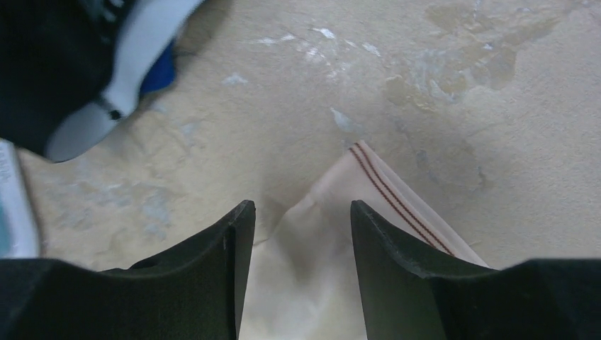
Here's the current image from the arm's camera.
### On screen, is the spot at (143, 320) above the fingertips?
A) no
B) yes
A) no

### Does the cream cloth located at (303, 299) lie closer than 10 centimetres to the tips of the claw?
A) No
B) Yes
B) Yes

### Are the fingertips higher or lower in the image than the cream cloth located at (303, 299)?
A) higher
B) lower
A) higher

